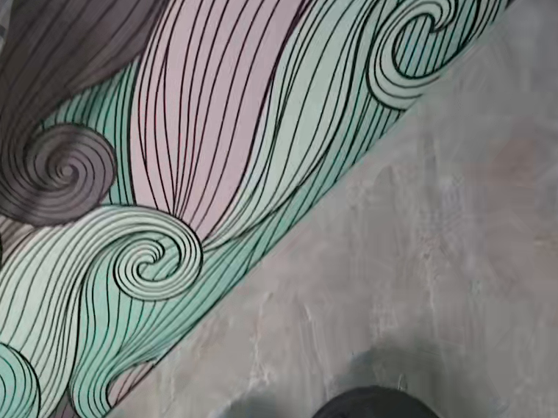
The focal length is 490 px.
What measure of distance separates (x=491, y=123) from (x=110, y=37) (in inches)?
12.60

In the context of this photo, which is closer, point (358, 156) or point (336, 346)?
point (336, 346)

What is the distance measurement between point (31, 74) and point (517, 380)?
42.7 centimetres

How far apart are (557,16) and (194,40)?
28.7cm

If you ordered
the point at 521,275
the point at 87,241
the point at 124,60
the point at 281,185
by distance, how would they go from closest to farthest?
the point at 521,275 → the point at 124,60 → the point at 87,241 → the point at 281,185

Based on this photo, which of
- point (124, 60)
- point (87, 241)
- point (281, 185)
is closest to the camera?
point (124, 60)

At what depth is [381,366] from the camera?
41.9 centimetres

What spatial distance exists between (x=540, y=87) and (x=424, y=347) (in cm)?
20.9

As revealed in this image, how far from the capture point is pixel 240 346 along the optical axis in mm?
523

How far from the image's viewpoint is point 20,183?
458 millimetres

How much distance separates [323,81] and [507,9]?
162 millimetres

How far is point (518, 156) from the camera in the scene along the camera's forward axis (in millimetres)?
446

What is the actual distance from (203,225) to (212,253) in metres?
0.038

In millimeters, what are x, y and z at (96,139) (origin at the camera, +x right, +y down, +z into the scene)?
(-176, -65, 467)

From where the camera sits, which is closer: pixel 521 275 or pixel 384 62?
pixel 521 275

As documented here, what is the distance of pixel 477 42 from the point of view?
1.738 ft

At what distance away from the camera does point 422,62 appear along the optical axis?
54.1 centimetres

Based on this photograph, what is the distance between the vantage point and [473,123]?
487mm

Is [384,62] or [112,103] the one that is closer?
[112,103]

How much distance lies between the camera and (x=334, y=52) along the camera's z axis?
507mm

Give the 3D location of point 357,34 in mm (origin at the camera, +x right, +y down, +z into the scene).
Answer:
(60, -141, 507)

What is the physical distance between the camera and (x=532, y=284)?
1.268ft

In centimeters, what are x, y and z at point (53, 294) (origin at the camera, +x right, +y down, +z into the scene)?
(-26.4, 9.1, 53.6)
